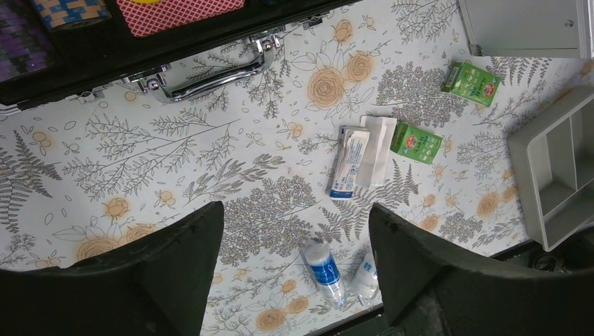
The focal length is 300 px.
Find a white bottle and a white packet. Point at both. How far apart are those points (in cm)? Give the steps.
White bottle: at (318, 255), depth ≈ 35.0 cm
White packet: at (380, 125), depth ≈ 32.6 cm
Offset across the image ≈ 16.1 cm
Depth offset = 35.0 - 32.6 = 2.4 cm
Straight-line distance = sqrt(offset across the image^2 + depth offset^2) = sqrt(16.1^2 + 2.4^2) = 16.3 cm
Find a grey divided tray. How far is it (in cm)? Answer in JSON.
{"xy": [551, 145], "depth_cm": 43.9}
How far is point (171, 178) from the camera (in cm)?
29.1
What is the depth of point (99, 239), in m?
0.29
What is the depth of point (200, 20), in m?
0.23
